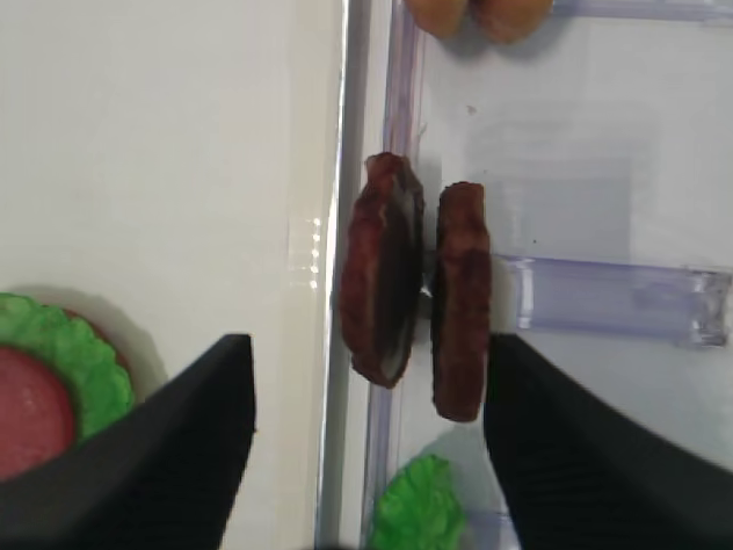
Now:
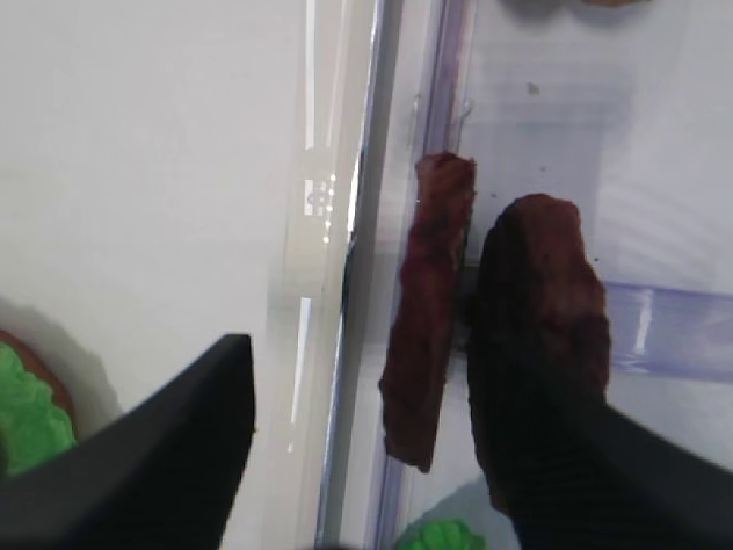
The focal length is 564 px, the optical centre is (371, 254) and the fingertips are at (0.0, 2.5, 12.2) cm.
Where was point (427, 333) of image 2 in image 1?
[362, 266]
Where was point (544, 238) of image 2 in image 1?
[451, 205]
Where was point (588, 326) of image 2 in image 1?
[474, 256]
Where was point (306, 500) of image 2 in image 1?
[314, 447]
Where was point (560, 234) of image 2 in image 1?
[463, 203]
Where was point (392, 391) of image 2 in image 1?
[345, 310]
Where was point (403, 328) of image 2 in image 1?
[348, 266]
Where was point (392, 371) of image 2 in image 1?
[343, 296]
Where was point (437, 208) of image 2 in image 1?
[372, 187]
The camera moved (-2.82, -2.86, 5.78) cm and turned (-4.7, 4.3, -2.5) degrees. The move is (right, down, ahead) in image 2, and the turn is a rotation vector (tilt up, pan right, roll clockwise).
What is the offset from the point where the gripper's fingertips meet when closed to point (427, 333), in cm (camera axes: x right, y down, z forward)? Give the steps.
In image 1: (362, 266)
Lens distortion: small
Without the rotation = (362, 266) rotated by (4.7, -4.3, 2.5) degrees = (320, 218)
Disparity in y = 218 - 333 = -115 px
Pixels from centre = 218 - 254 = -36 px
Depth = (focal length * move down - pixels from centre * move ahead) / disparity = (564 * (-2.86) - (-36) * 5.78) / (-115) = (-1613.04 - (-208.08)) / (-115) = -1404.96 / (-115) = 12.2 cm
Right of the camera = (x - centre x) * depth / focal length = (427 - 371) * 12.2 / 564 = 1.2 cm
Down from the camera = (y - centre y) * depth / focal length = (333 - 254) * 12.2 / 564 = 1.7 cm
From the fingertips = (right, down, depth) - fingertips = (1.2, 1.7, 12.2) - (0.0, 2.5, 12.2) = (1.2, -0.8, 0.0) cm
Between the fingers? yes
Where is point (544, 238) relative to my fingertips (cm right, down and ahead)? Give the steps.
In image 1: (451, 205)
Lens distortion: small
Without the rotation = (451, 205) rotated by (4.7, -4.3, 2.5) degrees = (412, 161)
Disparity in x = 412 - 544 = -132 px
Pixels from centre = 412 - 371 = 41 px
Depth = (focal length * move right - pixels from centre * move ahead) / disparity = (564 * (-2.82) - 41 * 5.78) / (-132) = (-1590.48 - 236.98) / (-132) = -1827.46 / (-132) = 13.8 cm
Right of the camera = (x - centre x) * depth / focal length = (544 - 371) * 13.8 / 564 = 4.2 cm
Down from the camera = (y - centre y) * depth / focal length = (238 - 254) * 13.8 / 564 = -0.4 cm
From the fingertips = (right, down, depth) - fingertips = (4.2, -0.4, 13.8) - (0.0, 2.5, 12.2) = (4.2, -2.9, 1.6) cm
Between the fingers? no
